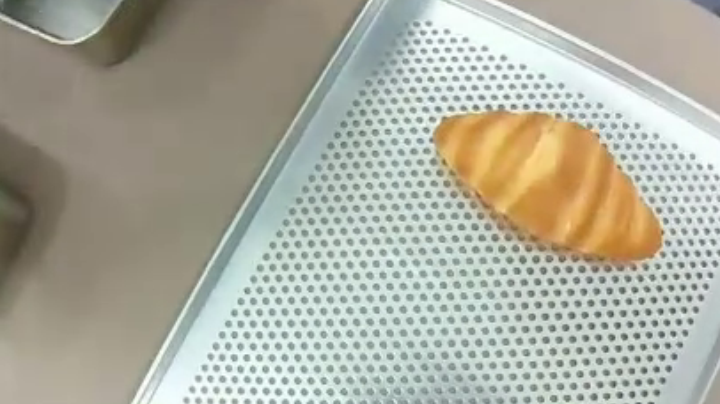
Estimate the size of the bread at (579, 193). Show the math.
Physical size ≈ 14.5 cm
Endpoints: (445, 117), (661, 240)
Size in pixels = sqrt((661 - 445)^2 + (240 - 117)^2) = 249 px
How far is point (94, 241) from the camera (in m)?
0.417
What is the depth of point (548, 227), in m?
0.346
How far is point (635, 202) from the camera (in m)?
0.340
